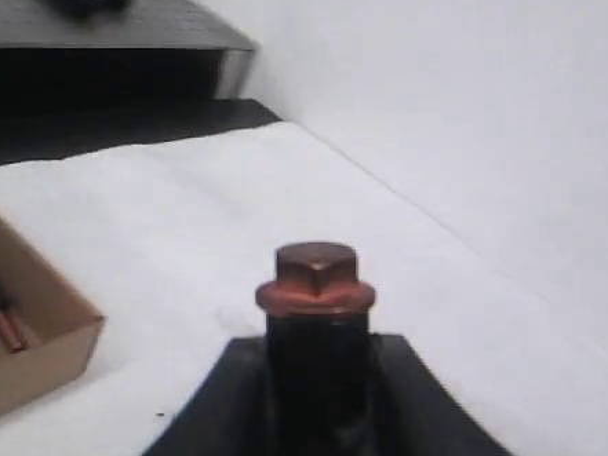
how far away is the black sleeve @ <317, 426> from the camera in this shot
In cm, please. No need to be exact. 11 centimeters.
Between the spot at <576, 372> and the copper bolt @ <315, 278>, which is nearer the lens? The copper bolt @ <315, 278>.
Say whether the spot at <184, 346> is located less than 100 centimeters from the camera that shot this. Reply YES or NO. YES.
